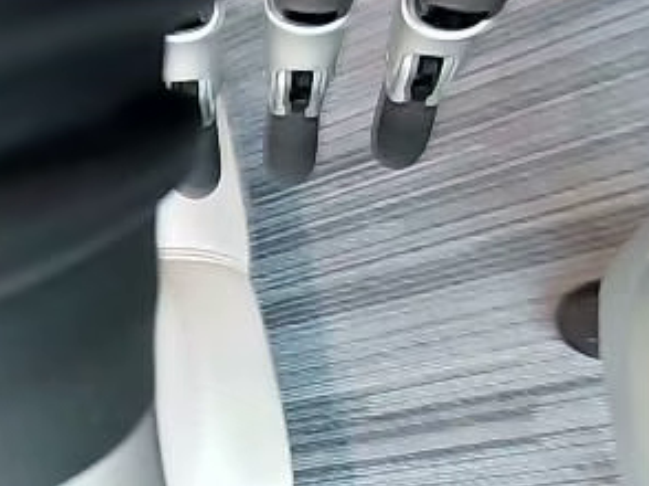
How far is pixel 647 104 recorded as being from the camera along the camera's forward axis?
0.574 m

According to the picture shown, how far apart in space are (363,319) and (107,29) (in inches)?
23.38

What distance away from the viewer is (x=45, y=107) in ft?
0.159

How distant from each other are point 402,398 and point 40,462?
58.3cm

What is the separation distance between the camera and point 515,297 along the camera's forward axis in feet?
1.954

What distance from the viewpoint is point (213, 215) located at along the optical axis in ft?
1.756

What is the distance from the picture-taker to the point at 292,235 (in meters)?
0.661

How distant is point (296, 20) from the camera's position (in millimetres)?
136

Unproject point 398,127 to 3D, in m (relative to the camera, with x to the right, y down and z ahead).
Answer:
(0.019, -0.030, 0.175)

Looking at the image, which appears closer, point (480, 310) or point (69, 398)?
point (69, 398)

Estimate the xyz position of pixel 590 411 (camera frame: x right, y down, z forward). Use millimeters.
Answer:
(215, 138, 577)

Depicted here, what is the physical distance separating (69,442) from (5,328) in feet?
0.046

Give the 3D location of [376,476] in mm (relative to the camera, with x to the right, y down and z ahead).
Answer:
(46, 213, 624)

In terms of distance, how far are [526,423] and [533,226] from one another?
0.167 metres

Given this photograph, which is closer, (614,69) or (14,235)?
(14,235)

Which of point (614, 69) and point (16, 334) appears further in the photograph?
point (614, 69)

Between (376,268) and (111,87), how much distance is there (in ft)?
1.921

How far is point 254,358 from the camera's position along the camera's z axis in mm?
527

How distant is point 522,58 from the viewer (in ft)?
1.989

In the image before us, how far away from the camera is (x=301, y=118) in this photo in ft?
0.571

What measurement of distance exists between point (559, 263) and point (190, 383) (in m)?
0.331
